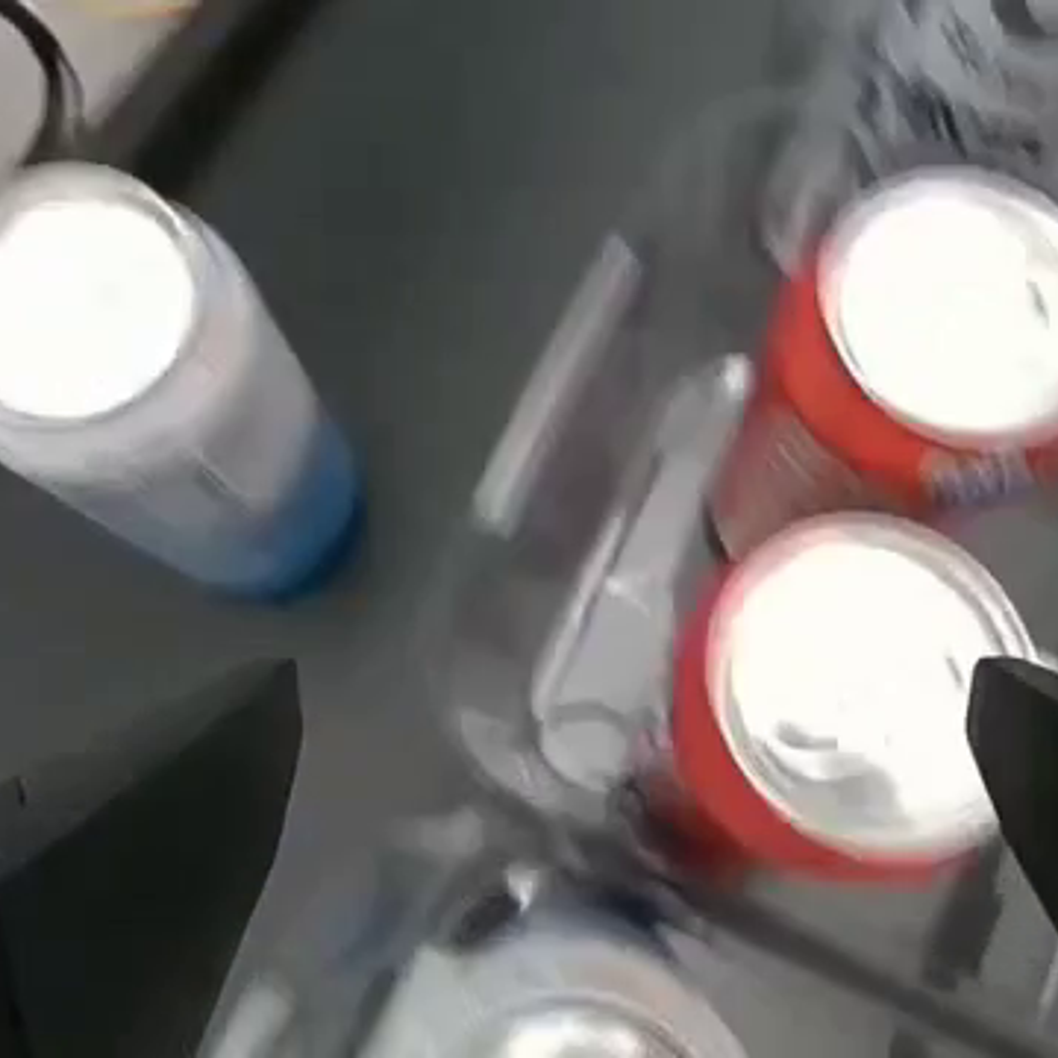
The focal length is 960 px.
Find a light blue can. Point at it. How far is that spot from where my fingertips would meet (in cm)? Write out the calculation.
Where the fingertips would meet: at (651, 705), depth ≈ 11.0 cm
Light blue can: at (101, 342), depth ≈ 17.8 cm
Ahead = object depth - fingertip depth = 17.8 - 11.0 = 6.8 cm
Right of the fingertips ≈ -9.7 cm
Down from the fingertips ≈ -5.6 cm
Distance = √(ahead² + right² + down²) = √(6.8² + (-9.7)² + (-5.6)²) = 13.1 cm
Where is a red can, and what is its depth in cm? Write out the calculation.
Position in the image: (938, 371)
Edges: (869, 193), (934, 512)
Size in pixels = √((934 - 869)² + (512 - 193)²) = 326 px
Physical size ≈ 6.2 cm
Depth = focal length · physical size / size in pixels = 960 · 6.2 / 326 = 18.3 cm
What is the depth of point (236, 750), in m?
0.090
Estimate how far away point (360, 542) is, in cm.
29.5
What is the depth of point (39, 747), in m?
0.280
